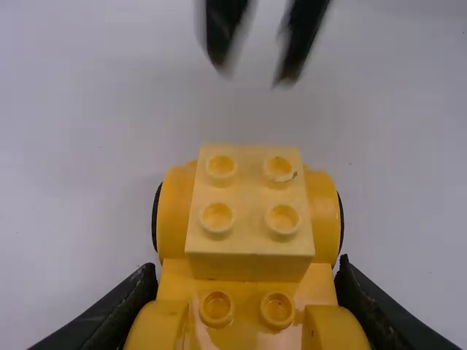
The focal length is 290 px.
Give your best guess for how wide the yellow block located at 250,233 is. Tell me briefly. The yellow block located at 250,233: about 3.1 centimetres.
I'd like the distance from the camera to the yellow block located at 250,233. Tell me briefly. Depth: 7.0 centimetres.
